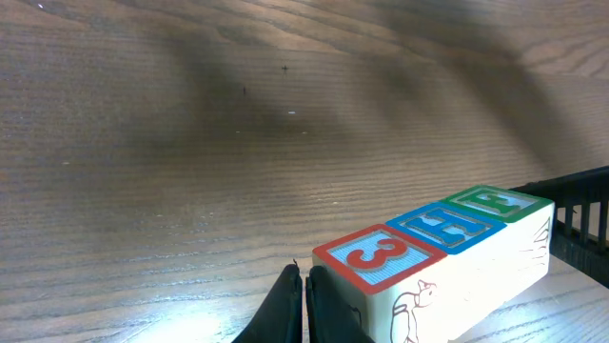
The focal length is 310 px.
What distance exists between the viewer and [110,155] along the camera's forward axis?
184 mm

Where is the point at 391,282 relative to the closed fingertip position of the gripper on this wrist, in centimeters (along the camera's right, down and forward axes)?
(2.3, -0.5, -1.5)

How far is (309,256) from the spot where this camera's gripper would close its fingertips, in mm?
131

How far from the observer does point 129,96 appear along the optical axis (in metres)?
0.193

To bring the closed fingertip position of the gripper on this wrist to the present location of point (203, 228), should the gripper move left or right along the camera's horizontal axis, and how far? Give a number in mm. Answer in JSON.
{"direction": "left", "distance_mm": 65}

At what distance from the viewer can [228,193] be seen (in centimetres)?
20.8

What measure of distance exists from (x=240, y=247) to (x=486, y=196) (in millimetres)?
148

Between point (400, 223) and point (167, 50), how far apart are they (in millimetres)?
188

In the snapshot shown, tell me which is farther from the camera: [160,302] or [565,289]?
[565,289]

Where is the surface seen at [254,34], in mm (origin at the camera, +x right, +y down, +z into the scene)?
(-39, -104, 233)

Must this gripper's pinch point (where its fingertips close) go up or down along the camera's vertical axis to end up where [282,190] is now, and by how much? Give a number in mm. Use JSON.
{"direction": "up", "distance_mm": 21}

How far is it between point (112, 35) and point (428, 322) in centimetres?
23.1

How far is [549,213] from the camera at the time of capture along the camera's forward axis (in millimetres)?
112

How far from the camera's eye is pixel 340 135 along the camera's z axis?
0.248 metres

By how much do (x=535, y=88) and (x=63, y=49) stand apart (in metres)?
0.458

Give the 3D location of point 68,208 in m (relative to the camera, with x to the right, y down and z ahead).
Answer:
(-0.134, 0.020, 0.173)

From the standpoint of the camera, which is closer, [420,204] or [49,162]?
[49,162]

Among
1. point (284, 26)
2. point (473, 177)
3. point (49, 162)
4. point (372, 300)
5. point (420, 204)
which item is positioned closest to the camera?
point (372, 300)

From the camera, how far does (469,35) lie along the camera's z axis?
0.332 metres

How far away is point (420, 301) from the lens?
85mm

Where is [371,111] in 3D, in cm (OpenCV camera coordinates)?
(5.6, -5.2, 26.5)

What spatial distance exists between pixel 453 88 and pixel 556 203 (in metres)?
0.220

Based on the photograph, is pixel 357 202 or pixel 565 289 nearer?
pixel 357 202

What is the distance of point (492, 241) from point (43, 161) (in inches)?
8.69

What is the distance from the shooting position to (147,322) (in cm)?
17.9

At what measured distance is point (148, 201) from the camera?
0.189 metres

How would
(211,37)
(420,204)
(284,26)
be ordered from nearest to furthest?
(211,37)
(284,26)
(420,204)
